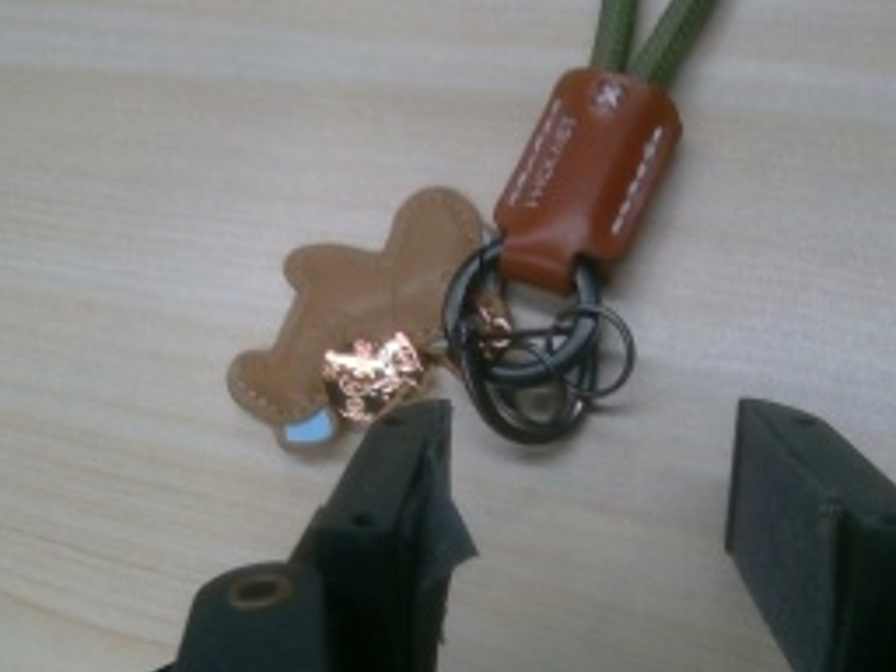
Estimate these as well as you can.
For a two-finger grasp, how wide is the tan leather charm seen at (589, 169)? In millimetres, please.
The real-world width of the tan leather charm seen at (589, 169) is close to 23 mm.
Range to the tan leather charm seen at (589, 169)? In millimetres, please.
Looking through the camera, the tan leather charm seen at (589, 169) is about 134 mm away.
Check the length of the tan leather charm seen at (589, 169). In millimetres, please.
Taking its longest dimension, the tan leather charm seen at (589, 169) measures about 41 mm.
